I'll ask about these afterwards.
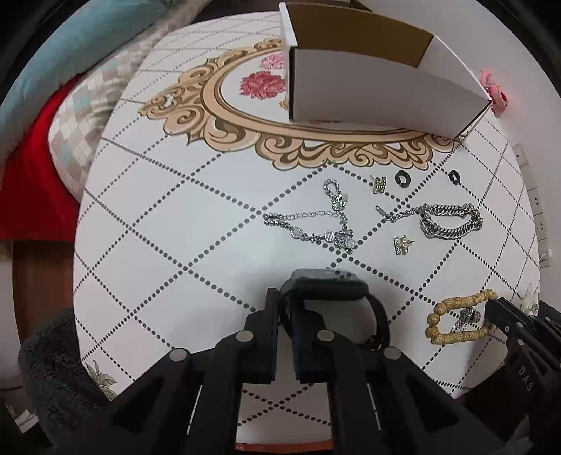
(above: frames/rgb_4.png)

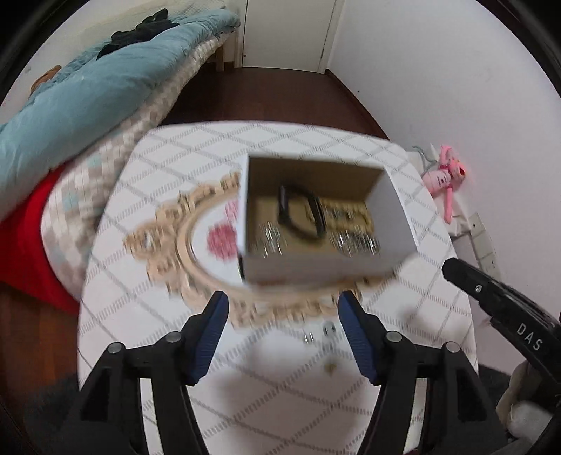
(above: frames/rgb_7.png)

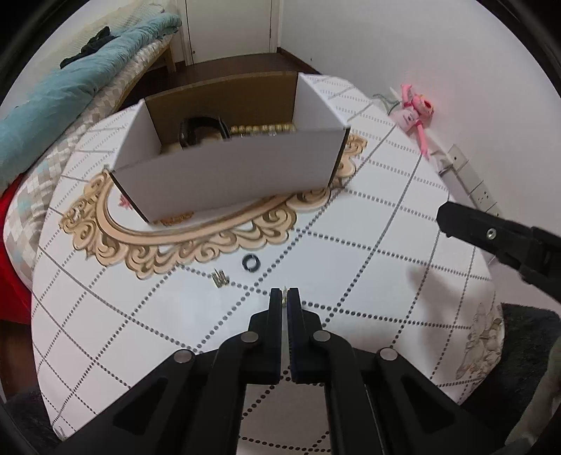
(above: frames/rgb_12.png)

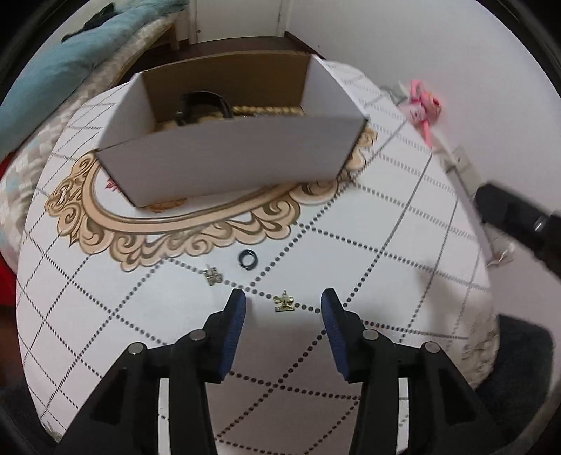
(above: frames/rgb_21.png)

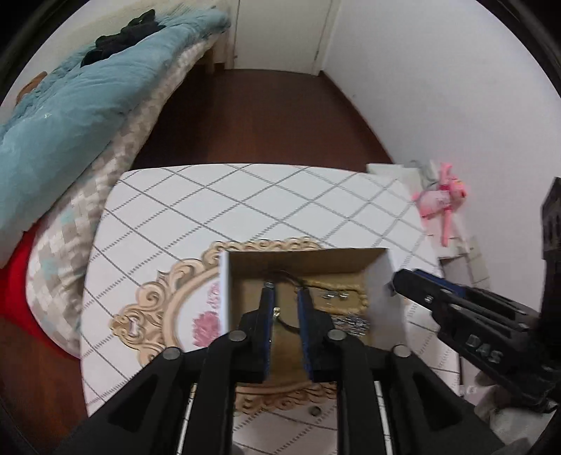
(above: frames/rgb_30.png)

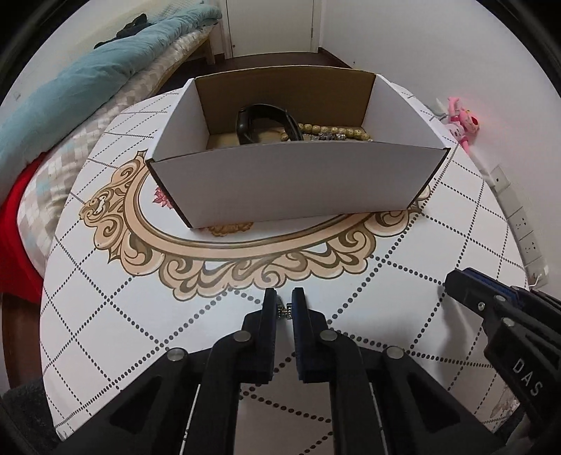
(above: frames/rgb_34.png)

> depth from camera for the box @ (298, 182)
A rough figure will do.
That's 12 cm.
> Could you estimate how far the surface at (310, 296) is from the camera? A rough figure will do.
That's 13 cm.
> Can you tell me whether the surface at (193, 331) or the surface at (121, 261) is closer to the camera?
The surface at (193, 331) is in front.
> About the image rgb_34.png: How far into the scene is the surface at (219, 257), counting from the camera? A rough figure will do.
The camera is 14 cm from the surface at (219, 257).
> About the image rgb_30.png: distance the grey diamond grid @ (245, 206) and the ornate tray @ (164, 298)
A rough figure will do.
I get 16 cm.
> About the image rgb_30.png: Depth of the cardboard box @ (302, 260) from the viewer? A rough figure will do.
It's roughly 22 cm from the lens.
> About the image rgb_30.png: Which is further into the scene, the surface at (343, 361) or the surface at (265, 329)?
The farther one is the surface at (265, 329).
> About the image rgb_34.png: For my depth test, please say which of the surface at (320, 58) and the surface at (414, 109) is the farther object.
I think the surface at (320, 58).
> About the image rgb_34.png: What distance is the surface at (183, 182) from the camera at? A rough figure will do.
Approximately 11 cm.
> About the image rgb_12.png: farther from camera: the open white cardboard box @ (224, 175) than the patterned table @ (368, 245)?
No
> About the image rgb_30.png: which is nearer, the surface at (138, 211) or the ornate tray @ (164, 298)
Going with the ornate tray @ (164, 298).
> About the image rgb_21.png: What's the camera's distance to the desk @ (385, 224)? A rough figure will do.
I'd say 17 cm.
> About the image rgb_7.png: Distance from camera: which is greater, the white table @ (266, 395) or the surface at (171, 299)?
The surface at (171, 299).
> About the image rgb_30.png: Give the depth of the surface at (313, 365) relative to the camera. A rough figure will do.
7 cm or so.
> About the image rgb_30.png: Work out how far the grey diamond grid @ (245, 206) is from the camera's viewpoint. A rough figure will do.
The grey diamond grid @ (245, 206) sits about 29 cm away.
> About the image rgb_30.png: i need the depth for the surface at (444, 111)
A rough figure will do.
I'd estimate 59 cm.
